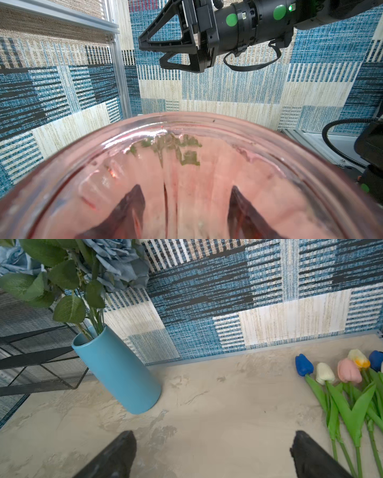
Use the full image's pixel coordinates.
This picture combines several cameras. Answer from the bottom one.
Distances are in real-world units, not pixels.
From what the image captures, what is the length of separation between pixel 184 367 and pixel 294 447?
1.494ft

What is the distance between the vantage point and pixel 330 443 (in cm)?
28.8

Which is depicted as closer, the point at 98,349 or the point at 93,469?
the point at 93,469

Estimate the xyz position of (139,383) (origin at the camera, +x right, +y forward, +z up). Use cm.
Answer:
(-11.6, 43.8, -5.2)

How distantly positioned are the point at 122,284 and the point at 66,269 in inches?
4.78

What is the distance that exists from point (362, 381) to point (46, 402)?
89.3 centimetres

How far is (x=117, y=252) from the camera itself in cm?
27.0

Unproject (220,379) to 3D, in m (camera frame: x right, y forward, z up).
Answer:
(0.076, 0.462, -0.049)

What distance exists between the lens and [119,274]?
0.913ft

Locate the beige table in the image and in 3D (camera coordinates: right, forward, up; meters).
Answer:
(210, 393), at (0.049, 0.447, -0.078)

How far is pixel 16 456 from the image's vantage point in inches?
22.30

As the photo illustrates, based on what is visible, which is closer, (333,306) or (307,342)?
(333,306)

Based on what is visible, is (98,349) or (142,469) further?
(142,469)

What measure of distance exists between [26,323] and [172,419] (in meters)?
0.53

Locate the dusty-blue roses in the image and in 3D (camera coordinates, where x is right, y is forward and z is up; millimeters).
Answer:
[106,239], at (-119, 258, 160)

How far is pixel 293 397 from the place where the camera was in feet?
1.17

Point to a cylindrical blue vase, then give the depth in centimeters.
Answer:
(118, 370), 39.9 centimeters

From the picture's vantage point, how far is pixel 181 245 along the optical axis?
36.2 centimetres

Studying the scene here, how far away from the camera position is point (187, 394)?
47.5cm

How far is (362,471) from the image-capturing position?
251 mm
